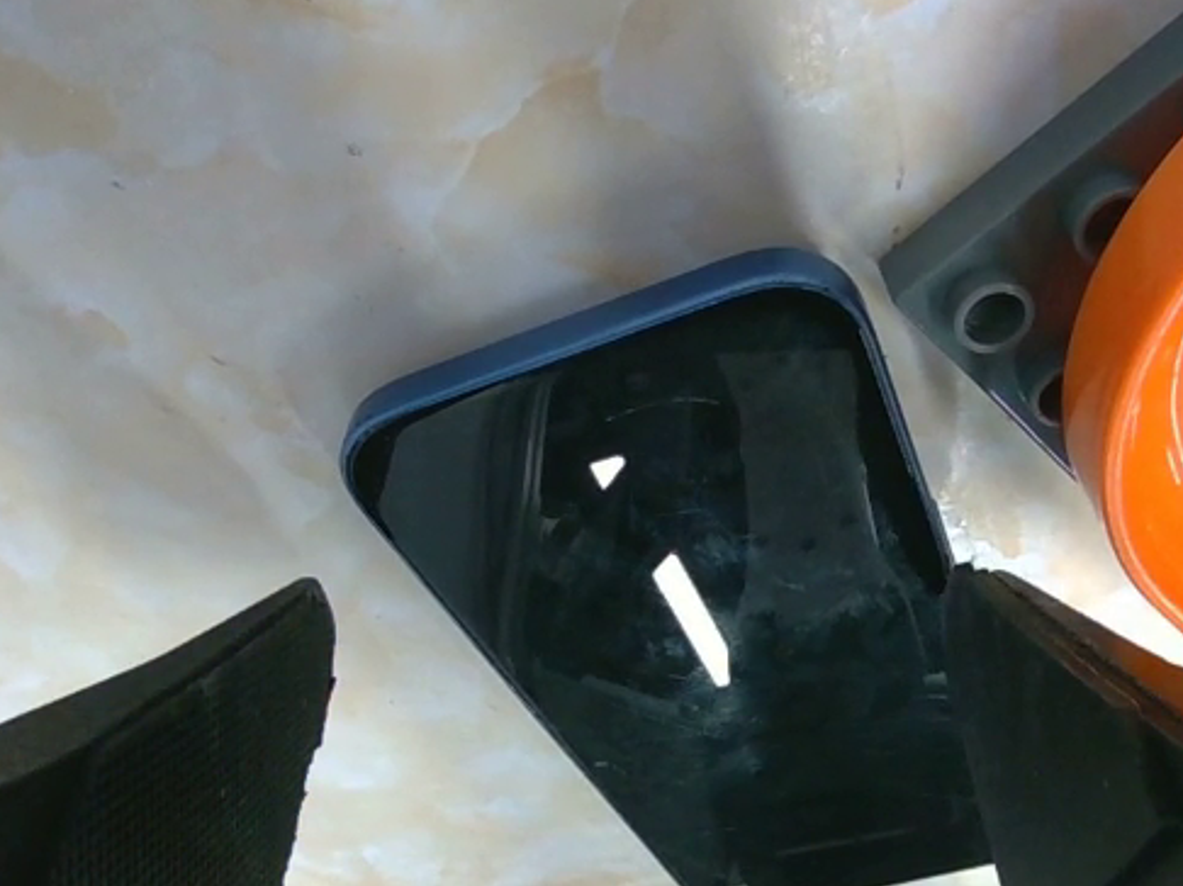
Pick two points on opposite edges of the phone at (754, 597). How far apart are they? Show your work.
Real size ≈ 7.3 cm
Endpoints: (512, 686), (940, 530)
Size in the image = sqrt((940 - 512)^2 + (686 - 530)^2) = 456 px
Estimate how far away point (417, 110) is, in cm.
11.7
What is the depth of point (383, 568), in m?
0.162
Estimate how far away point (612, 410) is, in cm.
13.5
